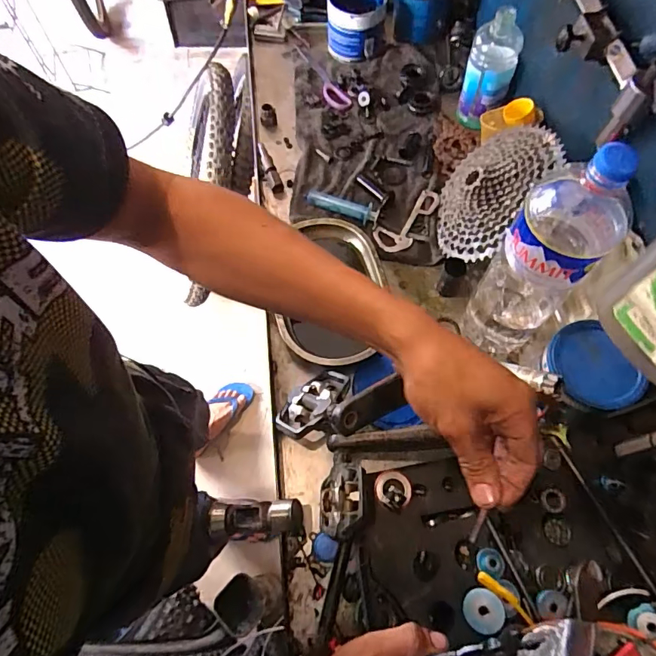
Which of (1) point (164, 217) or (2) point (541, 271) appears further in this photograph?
(2) point (541, 271)

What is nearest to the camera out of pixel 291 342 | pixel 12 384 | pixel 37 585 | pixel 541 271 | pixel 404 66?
pixel 12 384

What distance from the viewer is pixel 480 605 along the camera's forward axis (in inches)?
17.10

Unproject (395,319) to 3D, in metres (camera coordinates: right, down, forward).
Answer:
(0.047, -0.006, 0.322)

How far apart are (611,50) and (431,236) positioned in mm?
288

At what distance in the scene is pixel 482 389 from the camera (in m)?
0.308

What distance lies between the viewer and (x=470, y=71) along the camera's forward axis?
2.315 ft

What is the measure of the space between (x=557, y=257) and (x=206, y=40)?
1215 millimetres

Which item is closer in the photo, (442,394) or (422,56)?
(442,394)

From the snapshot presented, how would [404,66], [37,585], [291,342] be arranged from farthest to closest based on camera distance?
[404,66] > [291,342] > [37,585]

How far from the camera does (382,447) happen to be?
20.34 inches

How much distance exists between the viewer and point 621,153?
0.346 metres

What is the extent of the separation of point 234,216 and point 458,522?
1.247ft

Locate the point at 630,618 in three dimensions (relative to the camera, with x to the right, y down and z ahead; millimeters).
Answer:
(292, 281, 443)

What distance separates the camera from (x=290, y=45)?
34.19 inches

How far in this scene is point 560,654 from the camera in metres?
0.375

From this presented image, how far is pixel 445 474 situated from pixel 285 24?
33.73 inches

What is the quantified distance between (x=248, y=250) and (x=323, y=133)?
0.493m

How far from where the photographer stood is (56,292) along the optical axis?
11.64 inches

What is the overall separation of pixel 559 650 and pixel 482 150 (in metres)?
0.591

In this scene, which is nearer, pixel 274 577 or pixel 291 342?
pixel 291 342

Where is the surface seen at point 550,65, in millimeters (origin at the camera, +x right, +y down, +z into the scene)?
(315, -371, 651)

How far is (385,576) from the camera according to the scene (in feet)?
1.490
